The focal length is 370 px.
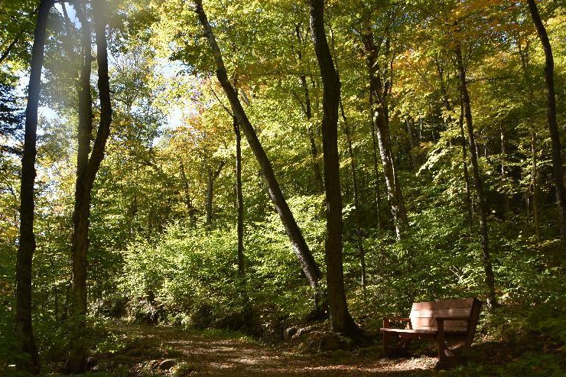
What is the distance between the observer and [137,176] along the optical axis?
22370 mm

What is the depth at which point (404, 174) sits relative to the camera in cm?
1777

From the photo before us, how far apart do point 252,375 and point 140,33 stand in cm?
867

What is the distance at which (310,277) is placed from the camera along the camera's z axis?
30.3 ft

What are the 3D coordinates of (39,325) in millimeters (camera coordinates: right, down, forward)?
(-4112, 2309, 6251)

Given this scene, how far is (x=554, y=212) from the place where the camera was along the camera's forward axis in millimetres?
15403

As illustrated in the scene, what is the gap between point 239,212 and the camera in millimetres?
12725

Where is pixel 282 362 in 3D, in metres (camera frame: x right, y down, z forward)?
(-0.01, 3.38, 7.28)

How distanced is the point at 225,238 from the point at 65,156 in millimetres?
9172

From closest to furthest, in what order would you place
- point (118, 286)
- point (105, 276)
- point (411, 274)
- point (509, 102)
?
1. point (411, 274)
2. point (509, 102)
3. point (105, 276)
4. point (118, 286)

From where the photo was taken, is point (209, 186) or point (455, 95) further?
point (209, 186)

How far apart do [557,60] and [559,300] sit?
1178 cm

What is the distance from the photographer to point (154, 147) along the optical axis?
2483cm

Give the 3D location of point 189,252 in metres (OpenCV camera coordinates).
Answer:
(-3.75, 2.57, 14.89)

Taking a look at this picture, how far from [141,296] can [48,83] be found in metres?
11.0

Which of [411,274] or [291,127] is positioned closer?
[411,274]

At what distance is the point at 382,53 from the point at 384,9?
81.7 inches

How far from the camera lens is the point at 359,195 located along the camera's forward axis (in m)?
19.6

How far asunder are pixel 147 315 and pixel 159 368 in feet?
35.4

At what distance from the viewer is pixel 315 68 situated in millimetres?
11024

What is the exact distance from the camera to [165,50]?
12.2 metres

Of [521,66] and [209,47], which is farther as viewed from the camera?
[521,66]

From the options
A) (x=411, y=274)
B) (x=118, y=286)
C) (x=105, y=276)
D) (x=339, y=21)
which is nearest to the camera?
(x=411, y=274)
